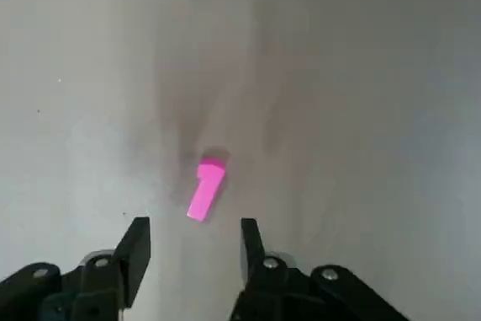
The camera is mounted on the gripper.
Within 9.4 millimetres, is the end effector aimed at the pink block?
no
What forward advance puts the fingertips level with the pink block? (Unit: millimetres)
around 40 millimetres
